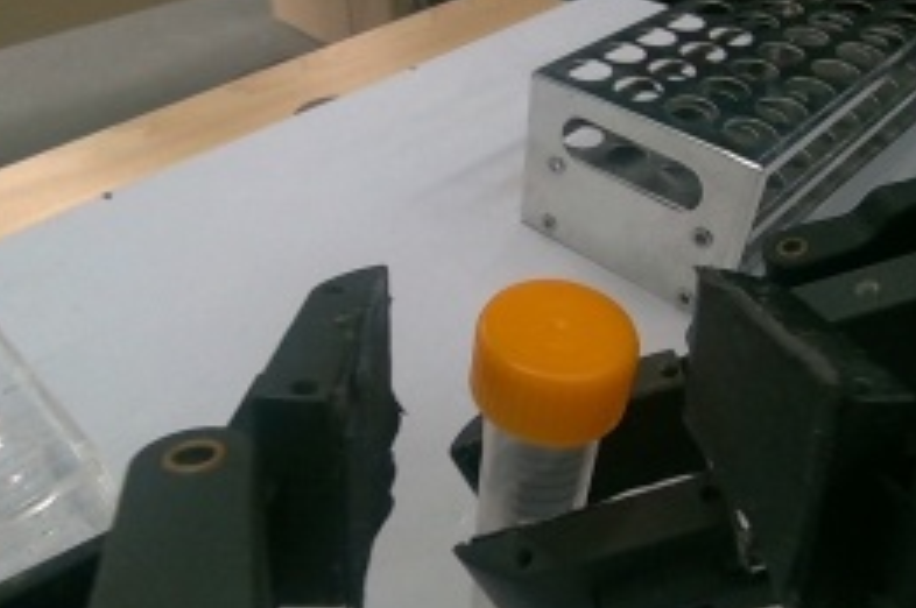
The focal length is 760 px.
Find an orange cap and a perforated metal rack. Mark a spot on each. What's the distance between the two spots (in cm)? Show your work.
Orange cap: at (554, 361), depth ≈ 9.0 cm
Perforated metal rack: at (707, 117), depth ≈ 27.9 cm
Gap across the image ≈ 11.2 cm
Depth gap = 27.9 - 9.0 = 18.9 cm
Straight-line distance = √(gap across the image² + depth gap²) = √(11.2² + 18.9²) = 22.0 cm
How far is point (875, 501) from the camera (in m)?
0.070
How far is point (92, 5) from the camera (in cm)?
137.8
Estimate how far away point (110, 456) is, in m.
0.255
